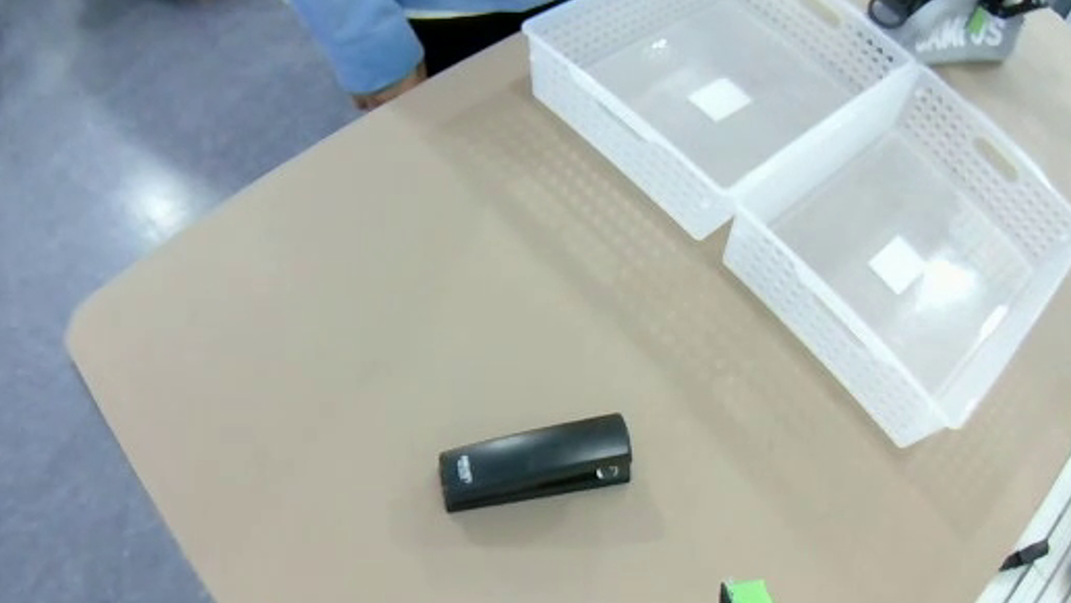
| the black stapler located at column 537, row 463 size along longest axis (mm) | 114 |
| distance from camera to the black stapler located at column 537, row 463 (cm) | 43.4 |
